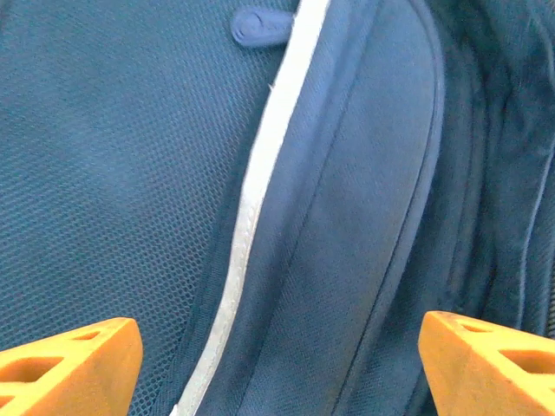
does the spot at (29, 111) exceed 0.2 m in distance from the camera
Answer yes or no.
no

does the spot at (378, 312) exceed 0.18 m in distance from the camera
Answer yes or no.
no

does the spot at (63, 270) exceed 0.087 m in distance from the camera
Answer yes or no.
yes

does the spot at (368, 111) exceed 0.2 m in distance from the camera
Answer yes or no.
no

